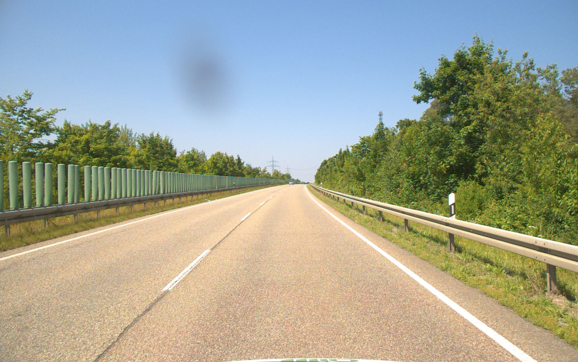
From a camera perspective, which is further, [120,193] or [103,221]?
[120,193]

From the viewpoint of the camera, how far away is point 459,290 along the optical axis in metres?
6.91

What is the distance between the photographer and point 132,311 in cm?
562

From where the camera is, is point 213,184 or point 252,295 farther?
point 213,184

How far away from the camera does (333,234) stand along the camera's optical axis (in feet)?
44.9

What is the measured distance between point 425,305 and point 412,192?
20991mm

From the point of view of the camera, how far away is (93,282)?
23.6ft

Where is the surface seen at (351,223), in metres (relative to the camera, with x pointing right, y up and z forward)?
(2.02, -1.53, 17.06)

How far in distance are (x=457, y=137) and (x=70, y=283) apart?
20.6 metres

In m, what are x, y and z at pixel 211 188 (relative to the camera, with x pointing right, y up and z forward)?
(-7.44, -0.87, 44.07)

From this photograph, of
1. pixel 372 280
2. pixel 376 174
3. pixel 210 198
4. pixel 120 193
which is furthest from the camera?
pixel 376 174

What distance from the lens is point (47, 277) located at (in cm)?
751

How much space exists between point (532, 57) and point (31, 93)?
29519 mm

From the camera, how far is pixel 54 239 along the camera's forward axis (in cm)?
1234

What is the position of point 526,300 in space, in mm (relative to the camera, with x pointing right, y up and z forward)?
(2962, -1483, 6193)

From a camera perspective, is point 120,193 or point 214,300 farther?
point 120,193

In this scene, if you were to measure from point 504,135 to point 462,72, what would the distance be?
5414mm

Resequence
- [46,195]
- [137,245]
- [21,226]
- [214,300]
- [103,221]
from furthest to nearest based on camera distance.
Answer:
[103,221], [46,195], [21,226], [137,245], [214,300]

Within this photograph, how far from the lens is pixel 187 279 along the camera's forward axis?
7431 mm

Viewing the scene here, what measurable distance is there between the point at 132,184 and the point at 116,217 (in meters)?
4.10

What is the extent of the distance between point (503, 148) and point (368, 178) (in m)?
24.6

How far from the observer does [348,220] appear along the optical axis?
61.5ft

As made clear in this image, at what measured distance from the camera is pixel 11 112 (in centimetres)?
3163
